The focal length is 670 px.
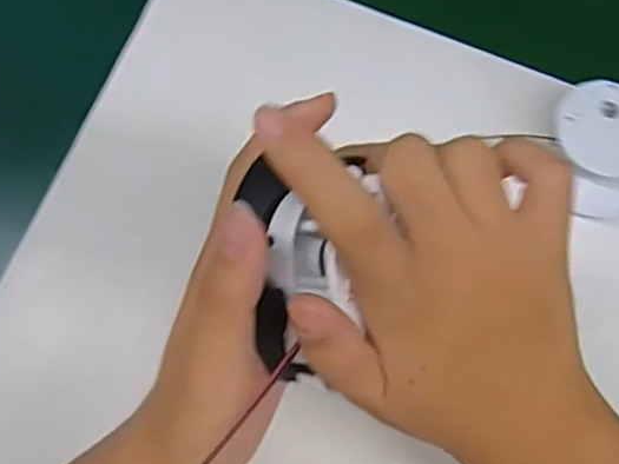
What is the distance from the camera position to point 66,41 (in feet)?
2.478

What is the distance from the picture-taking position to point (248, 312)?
22.7 centimetres

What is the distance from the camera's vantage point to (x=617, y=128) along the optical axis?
426 millimetres

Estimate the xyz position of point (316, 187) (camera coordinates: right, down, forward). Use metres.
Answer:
(0.002, -0.014, 0.206)

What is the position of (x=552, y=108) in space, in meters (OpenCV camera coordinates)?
(0.154, -0.079, 0.427)

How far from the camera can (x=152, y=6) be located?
0.462m

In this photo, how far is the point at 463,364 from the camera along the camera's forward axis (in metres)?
0.238

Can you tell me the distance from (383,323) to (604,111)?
0.275m

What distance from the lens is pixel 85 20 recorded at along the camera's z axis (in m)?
0.757

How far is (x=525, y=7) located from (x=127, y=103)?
77.0 cm

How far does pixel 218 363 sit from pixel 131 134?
0.274 meters

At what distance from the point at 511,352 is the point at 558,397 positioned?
0.033m

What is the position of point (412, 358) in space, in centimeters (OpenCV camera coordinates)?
(3.6, 4.4, 23.7)

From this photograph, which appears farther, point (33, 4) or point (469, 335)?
point (33, 4)

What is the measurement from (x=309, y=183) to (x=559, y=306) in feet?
0.363

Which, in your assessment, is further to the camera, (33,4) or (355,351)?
(33,4)

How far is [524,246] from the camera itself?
0.241 m

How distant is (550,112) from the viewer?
1.401 feet

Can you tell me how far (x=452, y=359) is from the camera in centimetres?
23.7

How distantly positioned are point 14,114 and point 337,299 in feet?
2.071
